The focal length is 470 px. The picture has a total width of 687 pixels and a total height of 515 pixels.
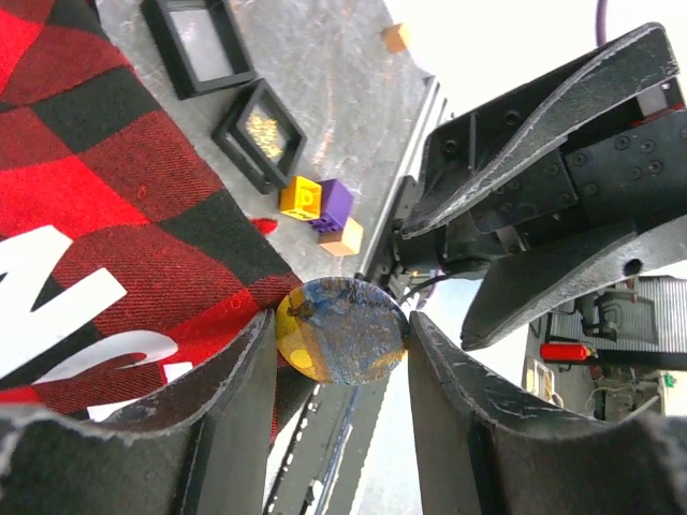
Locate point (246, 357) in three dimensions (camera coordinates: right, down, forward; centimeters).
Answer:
(-2.1, 2.2, 10.1)

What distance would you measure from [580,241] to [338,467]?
349 mm

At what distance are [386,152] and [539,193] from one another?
1.268 feet

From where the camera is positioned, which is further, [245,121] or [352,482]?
[352,482]

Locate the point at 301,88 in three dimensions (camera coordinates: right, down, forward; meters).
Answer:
(-0.042, -0.168, 0.460)

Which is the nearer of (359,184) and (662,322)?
(359,184)

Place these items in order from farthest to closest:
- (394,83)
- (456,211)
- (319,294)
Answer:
(394,83)
(456,211)
(319,294)

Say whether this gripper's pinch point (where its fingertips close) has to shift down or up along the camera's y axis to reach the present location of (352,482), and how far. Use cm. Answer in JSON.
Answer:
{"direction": "down", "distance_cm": 21.4}

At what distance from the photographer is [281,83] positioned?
438 mm

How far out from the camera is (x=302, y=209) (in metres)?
0.419

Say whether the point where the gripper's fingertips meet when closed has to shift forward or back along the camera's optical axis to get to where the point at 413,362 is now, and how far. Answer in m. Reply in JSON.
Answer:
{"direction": "back", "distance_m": 0.052}

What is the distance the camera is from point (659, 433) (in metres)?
0.032

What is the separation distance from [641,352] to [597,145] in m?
4.397

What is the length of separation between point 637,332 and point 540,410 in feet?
14.277

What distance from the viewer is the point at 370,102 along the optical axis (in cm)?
56.5

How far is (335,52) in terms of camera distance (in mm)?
513

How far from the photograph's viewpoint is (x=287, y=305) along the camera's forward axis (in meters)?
0.143

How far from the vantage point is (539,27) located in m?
0.608

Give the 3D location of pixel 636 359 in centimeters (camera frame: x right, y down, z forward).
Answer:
(249.3, 87.3, 388.7)

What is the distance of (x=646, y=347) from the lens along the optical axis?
12.026 feet

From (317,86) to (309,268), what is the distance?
191 mm

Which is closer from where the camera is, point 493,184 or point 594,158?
point 493,184

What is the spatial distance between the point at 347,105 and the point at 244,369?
470mm

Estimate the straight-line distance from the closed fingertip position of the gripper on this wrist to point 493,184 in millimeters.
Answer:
80

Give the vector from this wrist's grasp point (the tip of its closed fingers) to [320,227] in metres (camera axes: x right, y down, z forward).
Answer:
(-0.023, -0.048, 0.303)

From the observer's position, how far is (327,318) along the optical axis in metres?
0.138

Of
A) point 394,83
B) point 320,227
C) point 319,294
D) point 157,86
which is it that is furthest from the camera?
point 394,83
